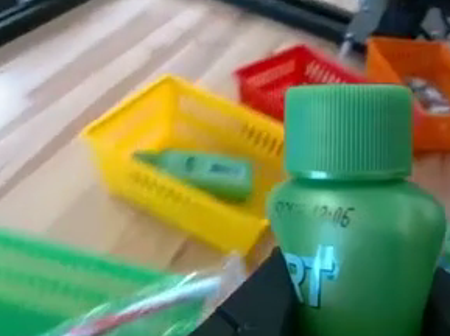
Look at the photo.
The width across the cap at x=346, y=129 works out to 2.0 cm.
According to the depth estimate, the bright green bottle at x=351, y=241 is 7.5 cm from the camera.
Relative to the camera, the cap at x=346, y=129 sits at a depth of 7.7 cm.
